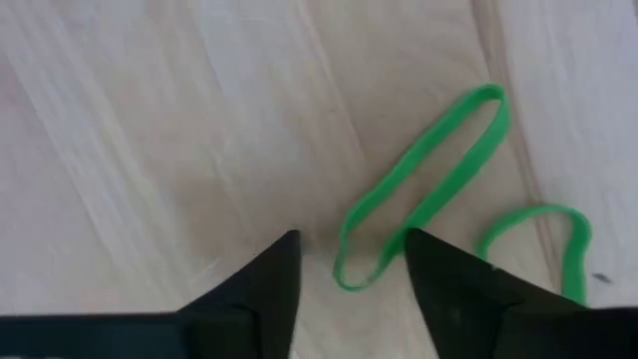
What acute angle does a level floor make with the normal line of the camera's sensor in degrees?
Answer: 82
